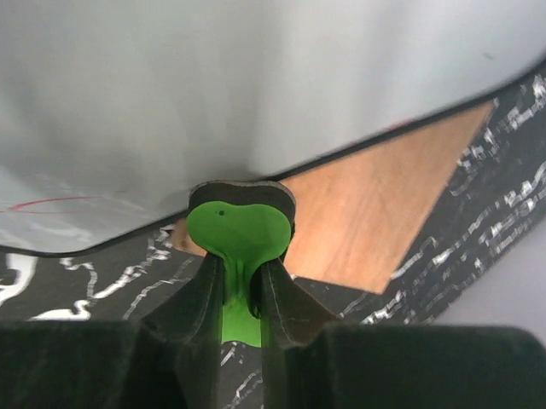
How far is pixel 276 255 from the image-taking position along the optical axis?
0.411ft

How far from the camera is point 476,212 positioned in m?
0.426

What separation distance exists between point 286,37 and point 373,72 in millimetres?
64

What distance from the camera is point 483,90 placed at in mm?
309

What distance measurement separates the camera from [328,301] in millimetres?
330

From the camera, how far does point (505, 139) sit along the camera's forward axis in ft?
1.295

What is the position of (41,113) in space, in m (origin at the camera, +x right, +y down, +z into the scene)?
(-0.099, -0.039, 0.150)

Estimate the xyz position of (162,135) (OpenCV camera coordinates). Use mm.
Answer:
(-56, -35, 184)

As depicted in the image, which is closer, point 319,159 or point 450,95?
point 319,159

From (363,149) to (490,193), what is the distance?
246mm

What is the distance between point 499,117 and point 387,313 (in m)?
0.225

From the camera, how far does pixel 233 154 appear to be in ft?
0.683

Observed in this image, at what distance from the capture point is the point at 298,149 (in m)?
0.228

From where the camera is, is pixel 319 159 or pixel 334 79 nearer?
pixel 334 79

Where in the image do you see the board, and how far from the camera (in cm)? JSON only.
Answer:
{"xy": [210, 94], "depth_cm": 18.8}

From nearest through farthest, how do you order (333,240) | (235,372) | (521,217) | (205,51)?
(205,51), (333,240), (235,372), (521,217)

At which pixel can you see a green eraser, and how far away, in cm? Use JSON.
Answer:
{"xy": [240, 223], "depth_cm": 12.1}

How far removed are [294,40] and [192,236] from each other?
0.415 feet

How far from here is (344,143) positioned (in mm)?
245
